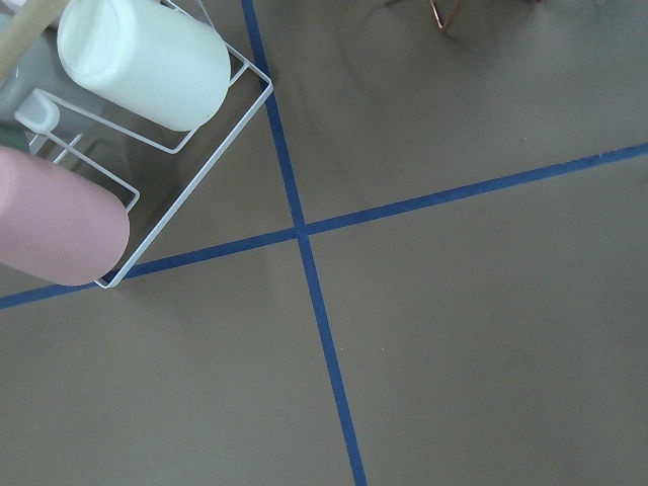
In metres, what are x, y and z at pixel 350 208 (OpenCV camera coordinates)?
(0.023, -0.033, 0.412)

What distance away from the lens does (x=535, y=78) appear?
411mm

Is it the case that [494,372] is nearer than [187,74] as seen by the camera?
No

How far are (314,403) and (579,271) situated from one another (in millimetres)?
256

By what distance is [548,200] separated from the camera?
0.41 meters

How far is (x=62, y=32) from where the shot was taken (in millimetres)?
264

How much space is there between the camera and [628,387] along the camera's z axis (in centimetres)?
40.4

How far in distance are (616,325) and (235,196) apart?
1.142ft

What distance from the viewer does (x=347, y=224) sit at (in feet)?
1.35

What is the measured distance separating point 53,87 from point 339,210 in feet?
0.75

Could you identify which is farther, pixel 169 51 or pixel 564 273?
pixel 564 273

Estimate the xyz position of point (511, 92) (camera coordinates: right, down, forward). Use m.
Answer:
(0.163, -0.134, 0.411)

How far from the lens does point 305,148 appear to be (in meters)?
0.41

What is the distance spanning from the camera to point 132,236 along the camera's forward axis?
0.41 meters

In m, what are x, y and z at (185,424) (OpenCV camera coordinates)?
(-0.121, 0.156, 0.410)

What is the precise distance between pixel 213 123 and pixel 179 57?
131 millimetres

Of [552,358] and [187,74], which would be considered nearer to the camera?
[187,74]

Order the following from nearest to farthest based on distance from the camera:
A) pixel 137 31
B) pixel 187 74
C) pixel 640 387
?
pixel 137 31, pixel 187 74, pixel 640 387

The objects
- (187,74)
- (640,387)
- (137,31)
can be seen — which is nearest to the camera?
(137,31)

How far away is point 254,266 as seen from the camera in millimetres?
412

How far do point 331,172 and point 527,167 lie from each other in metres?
0.17

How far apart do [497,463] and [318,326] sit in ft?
0.64

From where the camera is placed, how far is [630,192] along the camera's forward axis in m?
0.41
